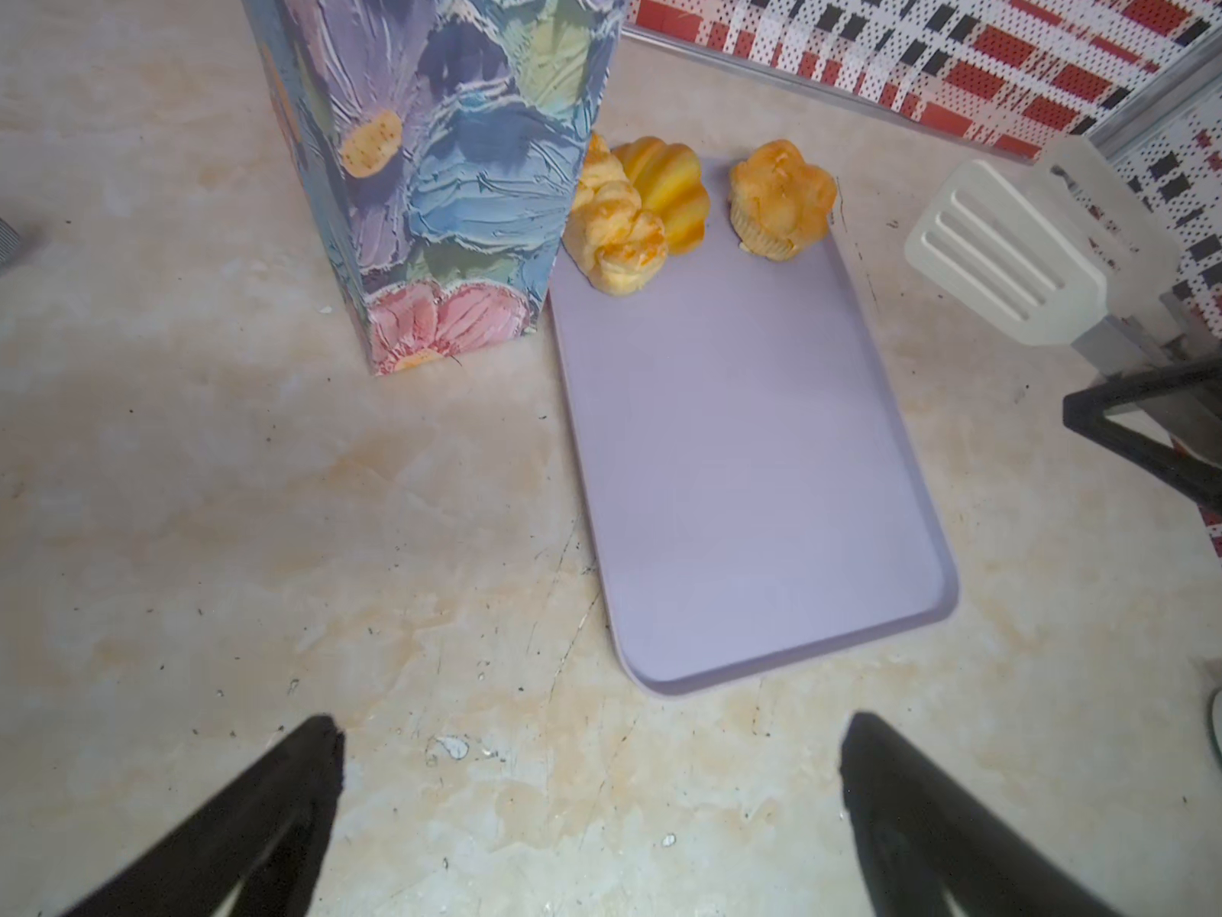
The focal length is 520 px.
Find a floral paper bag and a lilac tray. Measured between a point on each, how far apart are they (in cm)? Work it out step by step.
Floral paper bag: pixel (434, 100), depth ≈ 17.7 cm
Lilac tray: pixel (771, 542), depth ≈ 35.0 cm
Difference across the image ≈ 24.4 cm
Depth difference = 35.0 − 17.7 = 17.3 cm
Total distance = √(difference across the image² + depth difference²) = √(24.4² + 17.3²) = 29.9 cm
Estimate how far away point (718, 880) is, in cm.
27.8
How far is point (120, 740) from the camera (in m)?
0.229
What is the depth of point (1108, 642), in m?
0.410
